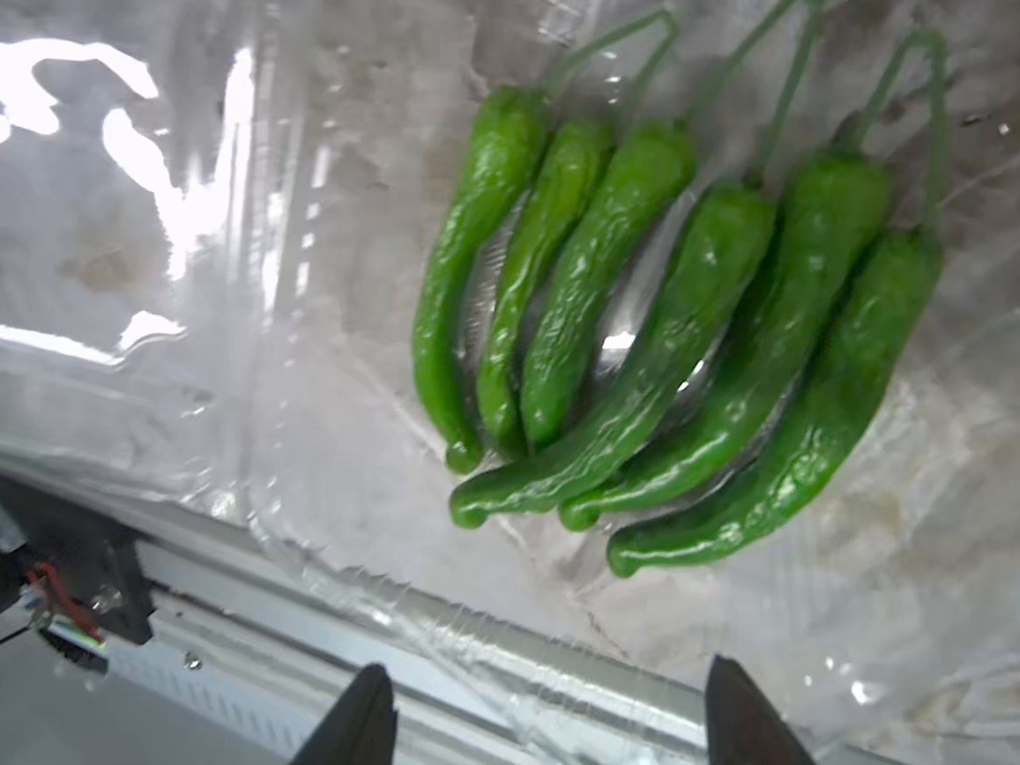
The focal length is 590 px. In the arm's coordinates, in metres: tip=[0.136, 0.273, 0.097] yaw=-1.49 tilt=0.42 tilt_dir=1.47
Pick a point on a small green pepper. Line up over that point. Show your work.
Small green pepper: at (724, 241)
Spot straight below the gripper: (649, 498)
Offset right in the picture: about 0.011 m
Offset up in the picture: about 0.058 m
Picture right, in the arm's axes = (cos(yaw), sin(yaw)) = (cos(-1.49), sin(-1.49)) = (0.081, -0.997)
Picture up, in the arm's axes = (-sin(yaw), cos(yaw)) = (0.997, 0.081)
Move = offset right * picture right + offset up * picture up = 0.011 * (0.081, -0.997) + 0.058 * (0.997, 0.081) = (0.059, -0.006) m
New position = tip + move = (0.136, 0.273) + (0.059, -0.006) = (0.195, 0.267) m
Length of the move = sqrt(0.059^2 + (-0.006)^2) = 0.059 m
Lined up already (within 0.02 m)? 0.059 >= 0.02, so no
